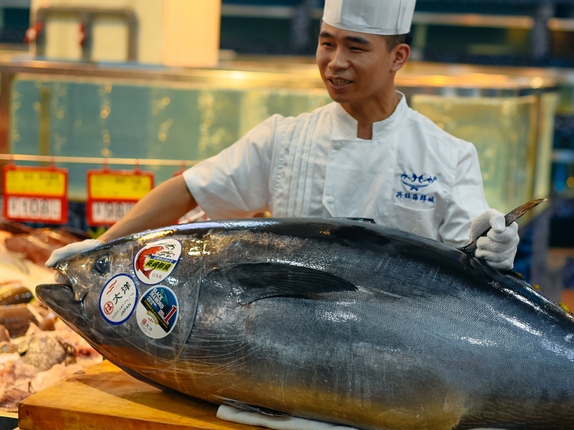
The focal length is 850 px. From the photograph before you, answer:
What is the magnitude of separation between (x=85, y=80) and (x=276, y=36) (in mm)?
7732

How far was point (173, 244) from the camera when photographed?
1.63 meters

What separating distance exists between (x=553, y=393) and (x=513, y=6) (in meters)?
9.91

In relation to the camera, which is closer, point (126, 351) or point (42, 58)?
point (126, 351)

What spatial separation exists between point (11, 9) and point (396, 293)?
11.6 meters

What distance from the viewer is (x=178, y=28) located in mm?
4469

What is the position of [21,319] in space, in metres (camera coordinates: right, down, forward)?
(-0.78, 0.31, 2.58)

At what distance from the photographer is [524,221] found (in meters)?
4.28

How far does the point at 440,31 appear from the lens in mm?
10887

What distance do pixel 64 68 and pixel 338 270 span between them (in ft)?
8.51

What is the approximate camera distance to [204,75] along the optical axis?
3625 millimetres

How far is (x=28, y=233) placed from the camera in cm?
317

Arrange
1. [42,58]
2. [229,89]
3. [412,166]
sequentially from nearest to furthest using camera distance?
1. [412,166]
2. [229,89]
3. [42,58]

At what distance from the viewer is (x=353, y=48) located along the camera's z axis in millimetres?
1846

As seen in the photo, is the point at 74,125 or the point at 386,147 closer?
the point at 386,147

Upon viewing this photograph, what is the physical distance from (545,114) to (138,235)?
4.02 meters

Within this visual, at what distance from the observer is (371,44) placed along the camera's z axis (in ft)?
6.07

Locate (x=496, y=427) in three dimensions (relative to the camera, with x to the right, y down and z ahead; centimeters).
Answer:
(36, 37, 146)

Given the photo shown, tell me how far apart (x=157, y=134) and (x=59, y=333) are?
4.37 feet

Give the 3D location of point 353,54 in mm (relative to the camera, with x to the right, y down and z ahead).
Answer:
(144, -351, 1837)

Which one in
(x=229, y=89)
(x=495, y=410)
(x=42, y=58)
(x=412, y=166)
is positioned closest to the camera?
(x=495, y=410)

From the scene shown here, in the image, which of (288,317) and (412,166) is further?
(412,166)

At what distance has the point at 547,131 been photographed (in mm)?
5293
